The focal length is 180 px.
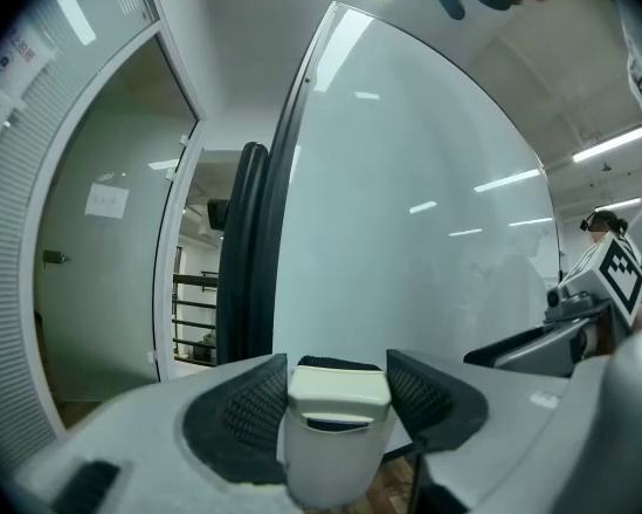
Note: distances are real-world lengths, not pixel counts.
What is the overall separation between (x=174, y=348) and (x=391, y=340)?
2.256 meters

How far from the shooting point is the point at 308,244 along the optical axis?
0.448 feet

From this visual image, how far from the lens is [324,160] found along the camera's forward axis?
0.482ft

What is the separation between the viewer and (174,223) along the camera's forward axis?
1151 millimetres

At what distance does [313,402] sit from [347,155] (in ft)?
0.608

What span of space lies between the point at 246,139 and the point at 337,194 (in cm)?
174.6

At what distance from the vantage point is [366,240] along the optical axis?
0.489 feet

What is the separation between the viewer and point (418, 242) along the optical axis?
0.164 meters

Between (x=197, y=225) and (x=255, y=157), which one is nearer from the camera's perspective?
(x=255, y=157)

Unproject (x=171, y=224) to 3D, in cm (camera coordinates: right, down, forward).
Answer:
(-112.9, -26.2, 111.6)

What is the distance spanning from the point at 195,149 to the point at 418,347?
1875mm

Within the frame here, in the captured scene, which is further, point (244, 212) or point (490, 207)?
point (490, 207)

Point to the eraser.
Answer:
[332,423]

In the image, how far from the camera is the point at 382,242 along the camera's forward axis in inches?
6.02

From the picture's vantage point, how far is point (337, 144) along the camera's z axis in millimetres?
152

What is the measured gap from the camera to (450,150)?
0.643 feet

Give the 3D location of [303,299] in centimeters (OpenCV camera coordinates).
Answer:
(-1.4, 3.2, 13.1)

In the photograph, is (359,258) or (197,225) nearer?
(359,258)
